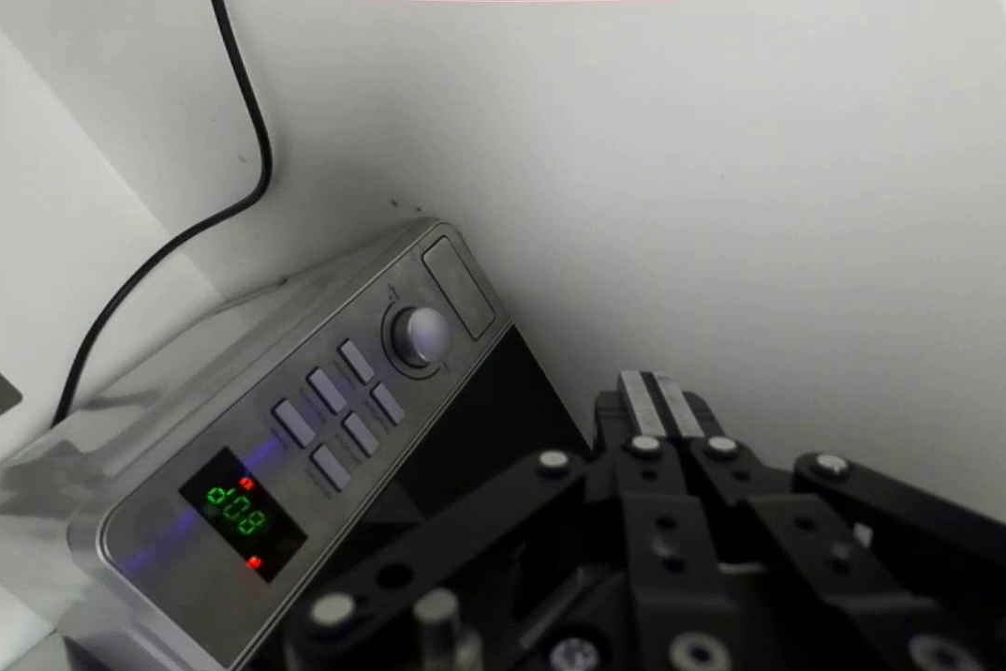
the lit green display located at <246, 513> estimated length: 52 millimetres
the round knob located at <421, 335> measured width: 32 millimetres
estimated depth of the lit green display located at <246, 513>: 257 millimetres
camera range to the round knob located at <421, 335>: 326 millimetres
